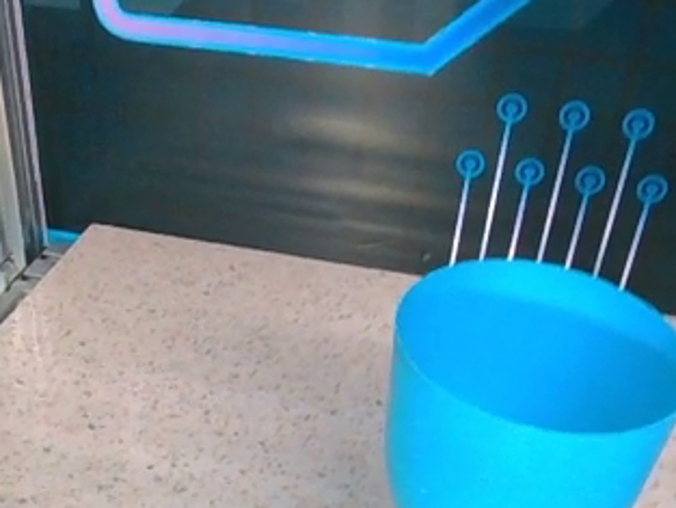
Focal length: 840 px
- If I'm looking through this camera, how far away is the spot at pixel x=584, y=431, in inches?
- 10.9 inches.
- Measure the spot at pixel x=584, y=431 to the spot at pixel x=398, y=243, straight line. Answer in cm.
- 31.7 centimeters.
